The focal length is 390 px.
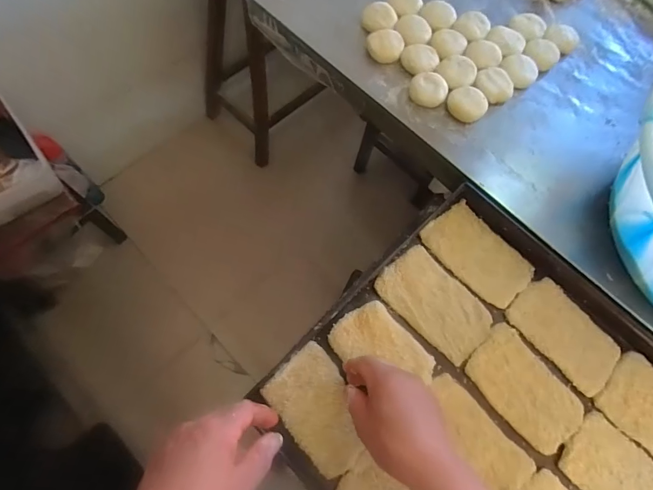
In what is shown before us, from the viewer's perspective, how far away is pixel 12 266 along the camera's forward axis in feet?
2.906

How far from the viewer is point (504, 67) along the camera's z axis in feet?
2.028

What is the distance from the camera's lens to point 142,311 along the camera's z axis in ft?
4.021

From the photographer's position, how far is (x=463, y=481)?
30.5 centimetres

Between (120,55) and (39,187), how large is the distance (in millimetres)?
713

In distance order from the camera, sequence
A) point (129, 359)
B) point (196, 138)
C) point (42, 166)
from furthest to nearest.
point (196, 138) > point (129, 359) > point (42, 166)

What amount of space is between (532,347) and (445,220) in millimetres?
198

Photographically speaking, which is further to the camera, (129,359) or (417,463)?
(129,359)

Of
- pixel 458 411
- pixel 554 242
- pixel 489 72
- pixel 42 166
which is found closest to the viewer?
pixel 458 411

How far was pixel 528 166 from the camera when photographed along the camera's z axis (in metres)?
0.560

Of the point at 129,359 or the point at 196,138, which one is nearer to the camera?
the point at 129,359

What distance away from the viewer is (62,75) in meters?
1.194

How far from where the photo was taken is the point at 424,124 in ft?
1.881

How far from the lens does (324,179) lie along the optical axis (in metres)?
1.492

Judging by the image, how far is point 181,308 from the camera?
4.077 ft

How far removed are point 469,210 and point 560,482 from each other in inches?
13.53

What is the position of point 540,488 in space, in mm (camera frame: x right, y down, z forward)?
(241, 274, 441)

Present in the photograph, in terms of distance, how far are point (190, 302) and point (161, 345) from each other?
15.2 centimetres

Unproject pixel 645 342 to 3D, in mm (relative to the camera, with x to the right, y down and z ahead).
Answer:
(401, 122, 492)

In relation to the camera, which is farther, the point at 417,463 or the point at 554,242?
the point at 554,242

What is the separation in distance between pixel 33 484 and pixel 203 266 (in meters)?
0.669

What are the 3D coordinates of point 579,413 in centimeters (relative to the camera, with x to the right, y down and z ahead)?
(30.4, 20.2, 47.0)

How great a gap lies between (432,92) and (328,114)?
0.845 m
